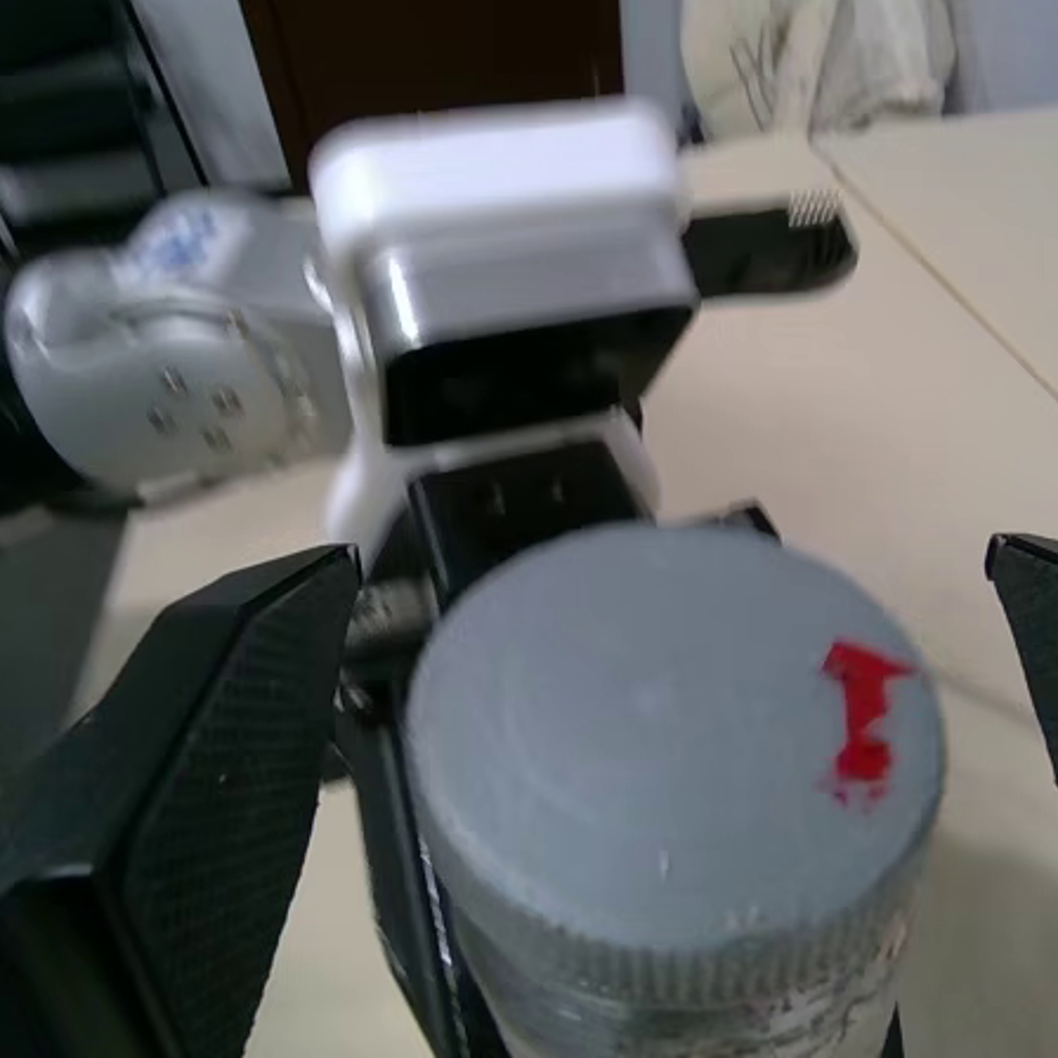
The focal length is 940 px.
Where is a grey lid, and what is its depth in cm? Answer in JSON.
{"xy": [643, 815], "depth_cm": 7.1}
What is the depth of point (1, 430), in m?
0.212
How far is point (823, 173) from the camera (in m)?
0.612
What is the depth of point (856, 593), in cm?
8.9
